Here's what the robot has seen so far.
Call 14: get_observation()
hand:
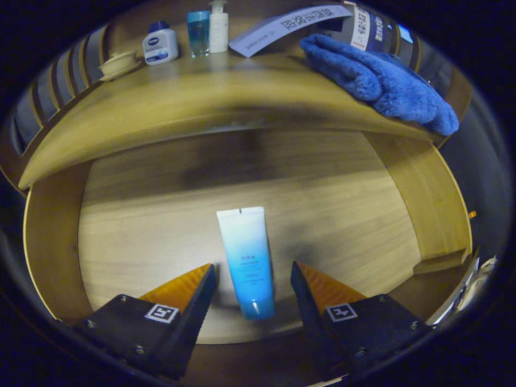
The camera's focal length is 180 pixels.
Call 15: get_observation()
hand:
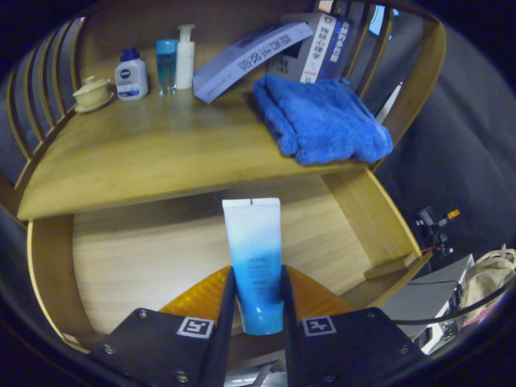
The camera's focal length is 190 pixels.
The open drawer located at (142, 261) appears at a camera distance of 0.24 meters.
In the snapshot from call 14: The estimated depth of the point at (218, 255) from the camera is 0.17 meters.
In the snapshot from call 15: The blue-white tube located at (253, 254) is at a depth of 0.12 meters.
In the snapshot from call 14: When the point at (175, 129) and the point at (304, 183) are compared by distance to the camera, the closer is the point at (175, 129).
